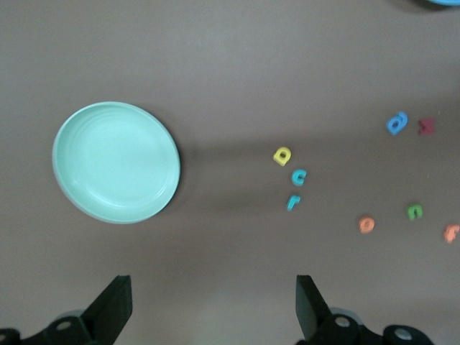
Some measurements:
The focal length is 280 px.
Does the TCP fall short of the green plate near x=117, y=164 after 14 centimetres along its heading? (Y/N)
Y

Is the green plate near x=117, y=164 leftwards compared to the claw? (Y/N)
Y

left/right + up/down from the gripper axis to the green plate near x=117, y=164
left 18.0 centimetres and up 5.4 centimetres

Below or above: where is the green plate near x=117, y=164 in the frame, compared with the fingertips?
above

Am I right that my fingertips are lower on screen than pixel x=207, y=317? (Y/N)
N

